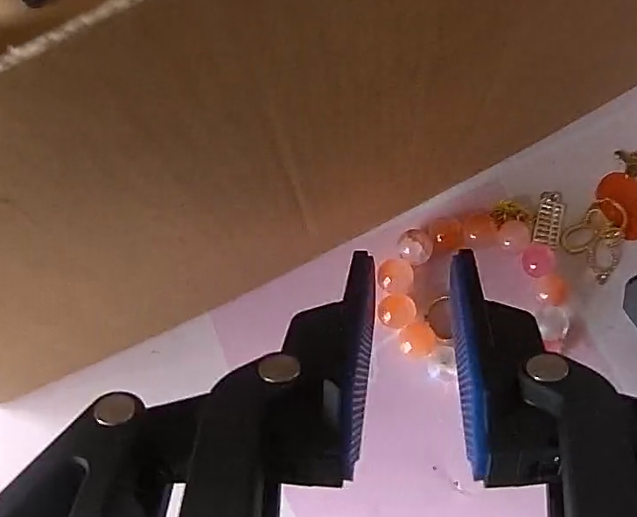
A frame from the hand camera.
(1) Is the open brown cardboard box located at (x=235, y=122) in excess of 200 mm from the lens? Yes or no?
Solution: No
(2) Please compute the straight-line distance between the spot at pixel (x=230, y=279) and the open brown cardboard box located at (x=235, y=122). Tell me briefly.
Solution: Estimated: 68 mm.
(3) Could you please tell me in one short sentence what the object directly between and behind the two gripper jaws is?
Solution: It is a beaded bracelet.
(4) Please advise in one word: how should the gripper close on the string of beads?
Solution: Gently
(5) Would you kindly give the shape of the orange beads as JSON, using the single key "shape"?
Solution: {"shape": "round"}
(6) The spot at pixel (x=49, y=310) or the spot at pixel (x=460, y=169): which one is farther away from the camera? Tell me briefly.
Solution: Farther: the spot at pixel (x=460, y=169)
